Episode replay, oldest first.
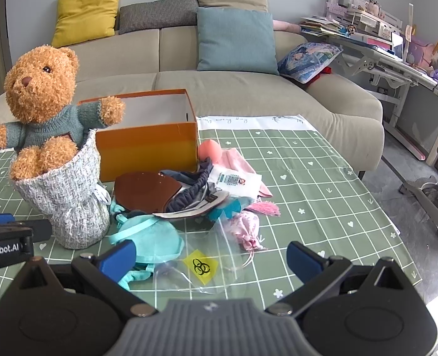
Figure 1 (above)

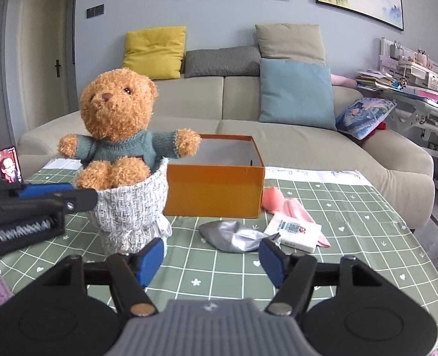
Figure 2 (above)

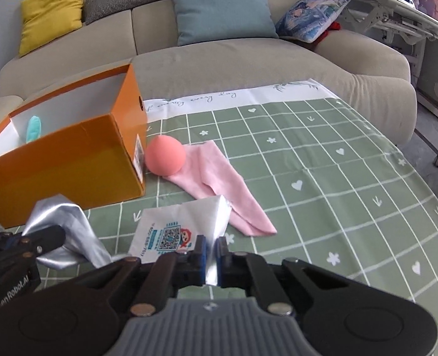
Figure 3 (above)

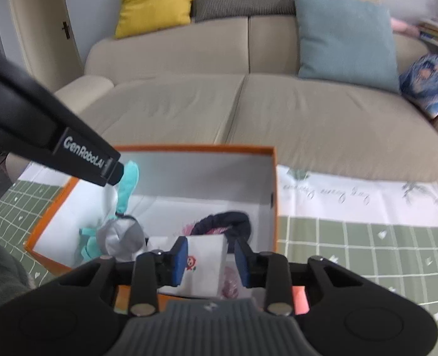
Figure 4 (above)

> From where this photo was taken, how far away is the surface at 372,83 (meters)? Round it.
0.69
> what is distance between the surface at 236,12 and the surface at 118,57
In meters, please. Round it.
0.65
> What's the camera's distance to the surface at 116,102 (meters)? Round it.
0.83
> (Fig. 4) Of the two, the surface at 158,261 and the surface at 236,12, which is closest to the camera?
surface at 158,261
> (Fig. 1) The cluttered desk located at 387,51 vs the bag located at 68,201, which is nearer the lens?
bag
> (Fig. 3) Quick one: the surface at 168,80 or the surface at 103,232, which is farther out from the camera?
surface at 168,80
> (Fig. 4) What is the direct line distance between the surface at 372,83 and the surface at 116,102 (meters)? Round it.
1.00
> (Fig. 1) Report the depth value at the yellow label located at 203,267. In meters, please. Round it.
0.31
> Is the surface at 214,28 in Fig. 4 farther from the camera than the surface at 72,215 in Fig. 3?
Yes.
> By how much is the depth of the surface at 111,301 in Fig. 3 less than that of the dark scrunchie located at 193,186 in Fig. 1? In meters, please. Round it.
0.33
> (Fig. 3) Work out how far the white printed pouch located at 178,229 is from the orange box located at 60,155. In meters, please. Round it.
0.15
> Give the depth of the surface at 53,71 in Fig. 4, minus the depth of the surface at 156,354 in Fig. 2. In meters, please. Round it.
1.92
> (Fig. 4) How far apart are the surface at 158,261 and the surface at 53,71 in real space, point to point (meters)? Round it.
2.90
